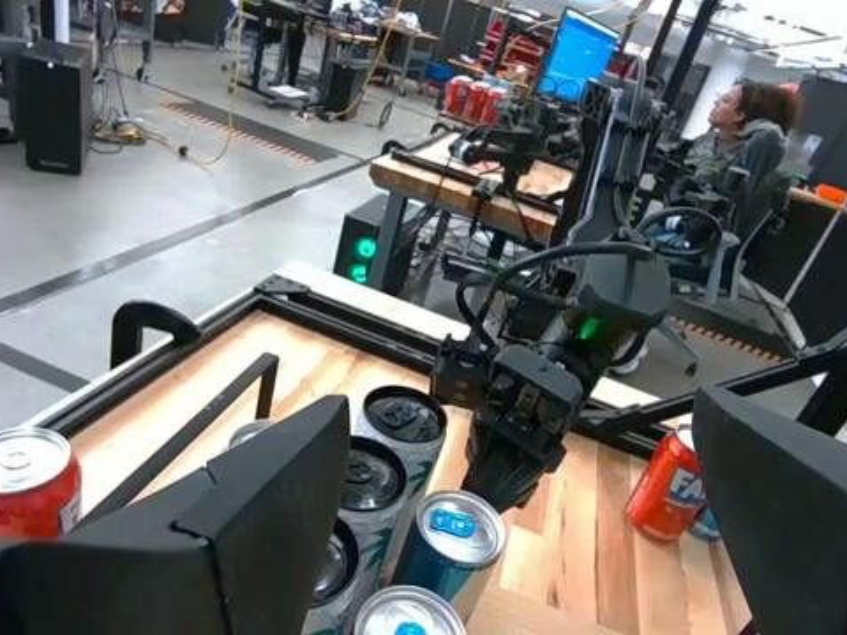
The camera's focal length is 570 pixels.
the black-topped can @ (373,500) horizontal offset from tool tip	5.4 cm to the left
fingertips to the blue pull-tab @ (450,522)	24.8 cm
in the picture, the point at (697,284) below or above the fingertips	above
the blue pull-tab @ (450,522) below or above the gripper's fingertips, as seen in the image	below
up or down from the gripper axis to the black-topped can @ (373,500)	down
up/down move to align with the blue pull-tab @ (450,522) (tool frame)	17.1 cm down
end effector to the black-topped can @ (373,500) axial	14.7 cm
